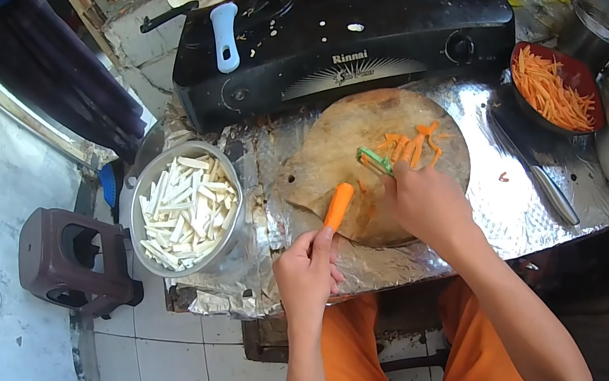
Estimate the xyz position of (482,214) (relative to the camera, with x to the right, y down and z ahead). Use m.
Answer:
(0.241, 0.032, 0.363)

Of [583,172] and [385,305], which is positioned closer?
[583,172]

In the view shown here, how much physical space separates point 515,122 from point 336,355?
0.47 meters

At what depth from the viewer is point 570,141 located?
35.9 centimetres

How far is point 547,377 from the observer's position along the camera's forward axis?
7.15 inches

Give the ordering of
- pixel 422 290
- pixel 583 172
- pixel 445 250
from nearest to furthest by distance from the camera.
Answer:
pixel 445 250 → pixel 583 172 → pixel 422 290

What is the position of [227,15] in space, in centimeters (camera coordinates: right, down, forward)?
(-12.4, -25.3, 38.2)

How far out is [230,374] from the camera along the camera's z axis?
968mm

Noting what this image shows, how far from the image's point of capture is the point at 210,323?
1066mm

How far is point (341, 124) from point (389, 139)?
77mm

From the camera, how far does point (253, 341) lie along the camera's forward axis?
957 millimetres

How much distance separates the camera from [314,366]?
31.9cm

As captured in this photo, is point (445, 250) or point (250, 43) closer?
point (445, 250)

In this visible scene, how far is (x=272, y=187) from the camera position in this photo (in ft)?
1.51

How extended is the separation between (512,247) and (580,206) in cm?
14.9

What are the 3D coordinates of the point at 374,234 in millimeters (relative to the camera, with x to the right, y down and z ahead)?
(88, 56, 377)

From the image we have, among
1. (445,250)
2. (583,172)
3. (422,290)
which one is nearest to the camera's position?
(445,250)

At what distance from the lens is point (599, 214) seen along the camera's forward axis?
0.996 ft

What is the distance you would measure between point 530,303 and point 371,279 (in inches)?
8.10

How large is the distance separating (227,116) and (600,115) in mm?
620

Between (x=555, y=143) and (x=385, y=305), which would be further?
(x=385, y=305)

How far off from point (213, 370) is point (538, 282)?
1151 mm

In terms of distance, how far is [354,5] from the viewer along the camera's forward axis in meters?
0.41
